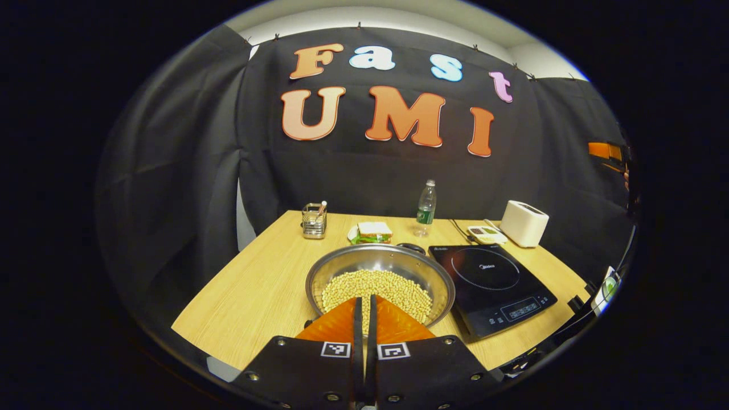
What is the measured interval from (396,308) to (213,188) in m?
0.901

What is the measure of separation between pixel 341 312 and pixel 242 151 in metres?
0.953

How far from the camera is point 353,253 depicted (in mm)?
378

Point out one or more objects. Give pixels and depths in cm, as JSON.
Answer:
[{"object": "wooden table", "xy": [257, 285], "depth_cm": 31.6}, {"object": "induction cooktop", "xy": [493, 279], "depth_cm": 31.1}, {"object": "plate", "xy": [353, 234], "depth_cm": 61.2}, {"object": "pot", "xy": [381, 282], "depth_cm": 34.6}]

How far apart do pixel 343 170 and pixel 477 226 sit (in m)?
0.671

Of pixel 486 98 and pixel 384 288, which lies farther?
pixel 486 98

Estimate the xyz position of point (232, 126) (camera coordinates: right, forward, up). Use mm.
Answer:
(-637, 612, 443)

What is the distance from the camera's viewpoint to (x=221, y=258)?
2.228ft

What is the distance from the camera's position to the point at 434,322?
20.2 cm

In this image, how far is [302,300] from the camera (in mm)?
304

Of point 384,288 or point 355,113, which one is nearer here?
point 384,288

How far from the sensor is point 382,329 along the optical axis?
0.305 ft

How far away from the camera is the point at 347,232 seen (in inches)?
25.17

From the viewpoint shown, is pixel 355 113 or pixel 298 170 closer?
pixel 355 113

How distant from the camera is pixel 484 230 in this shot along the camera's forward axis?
0.650 meters

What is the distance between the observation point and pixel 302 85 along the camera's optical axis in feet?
2.095

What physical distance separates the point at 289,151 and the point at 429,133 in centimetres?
66.5

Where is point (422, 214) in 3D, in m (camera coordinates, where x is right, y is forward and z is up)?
(0.198, 0.612, -0.025)
